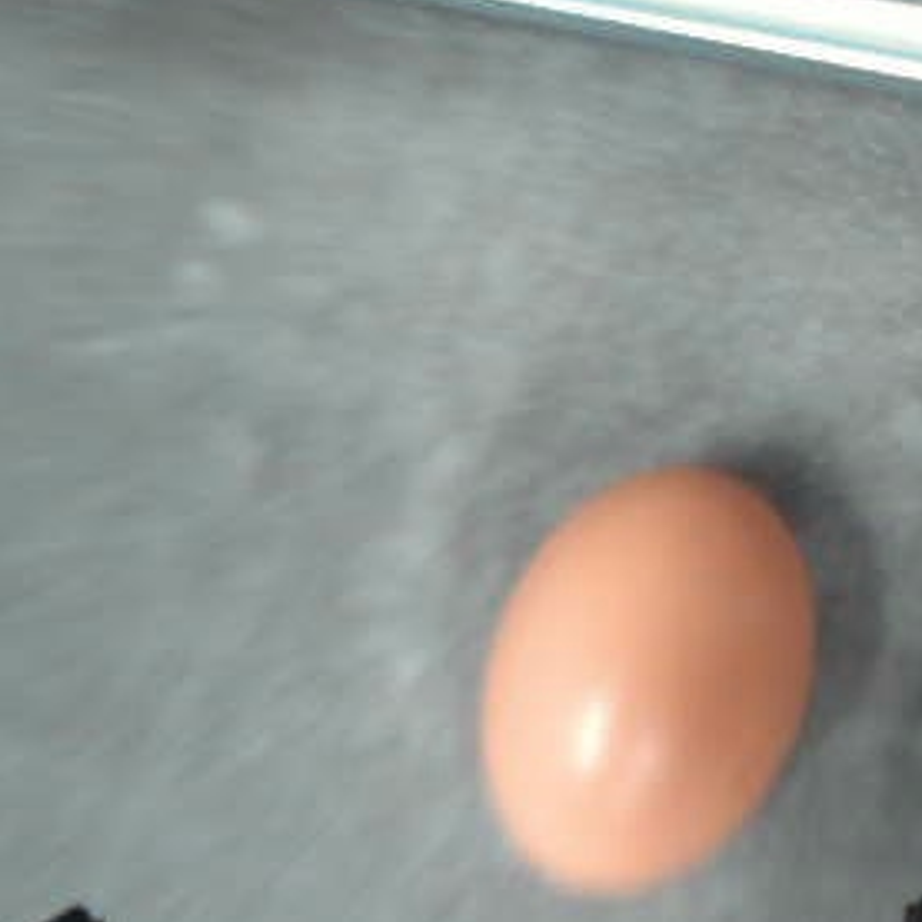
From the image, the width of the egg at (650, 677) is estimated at 4.5 cm.
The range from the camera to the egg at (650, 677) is 19.2 cm.
